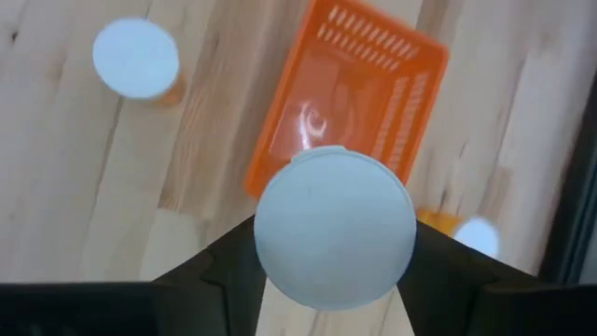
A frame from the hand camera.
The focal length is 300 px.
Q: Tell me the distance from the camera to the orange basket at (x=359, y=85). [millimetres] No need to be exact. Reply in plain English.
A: The orange basket at (x=359, y=85) sits about 270 mm away.
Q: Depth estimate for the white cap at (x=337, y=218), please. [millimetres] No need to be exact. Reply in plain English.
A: It's roughly 82 mm from the lens.
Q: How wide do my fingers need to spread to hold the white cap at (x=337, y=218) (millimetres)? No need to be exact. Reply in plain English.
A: 44 mm, roughly.
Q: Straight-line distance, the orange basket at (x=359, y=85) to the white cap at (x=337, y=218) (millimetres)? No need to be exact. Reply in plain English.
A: They're about 213 mm apart.
